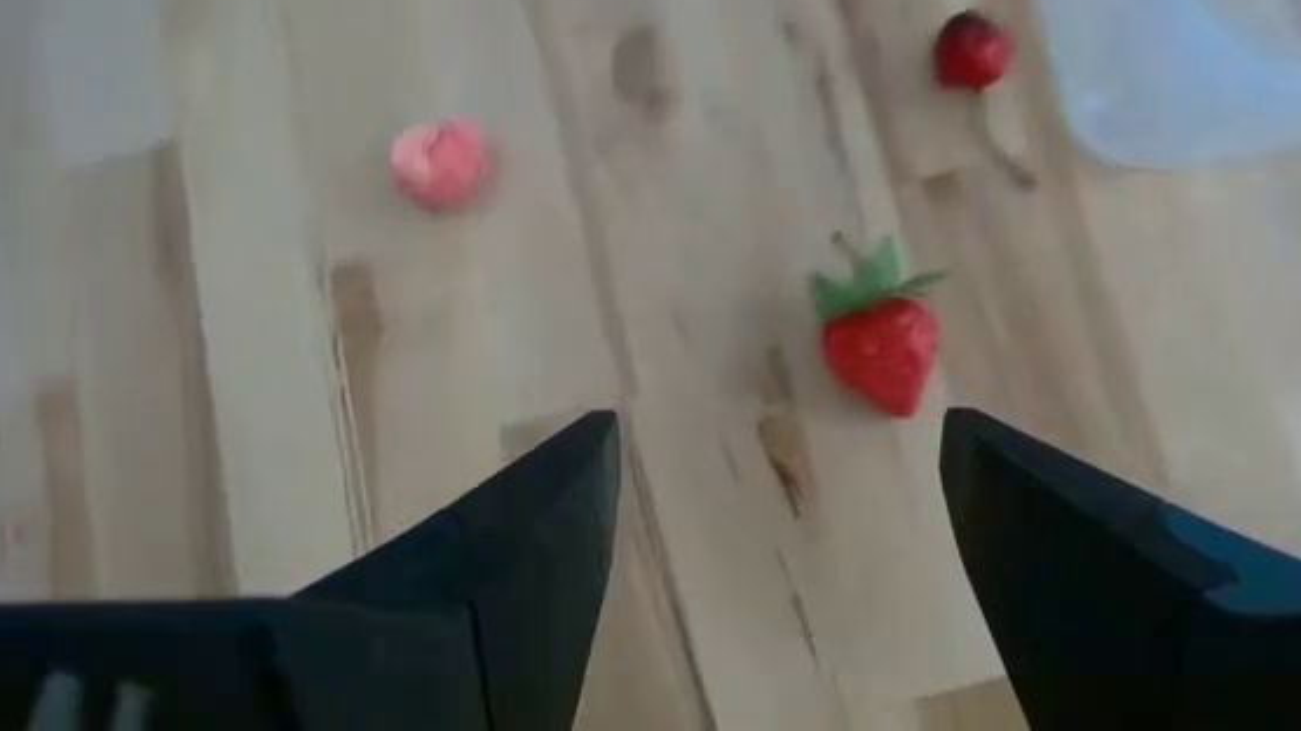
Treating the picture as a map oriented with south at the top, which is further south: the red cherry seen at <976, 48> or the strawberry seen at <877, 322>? the red cherry
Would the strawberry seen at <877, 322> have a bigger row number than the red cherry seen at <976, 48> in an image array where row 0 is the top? yes
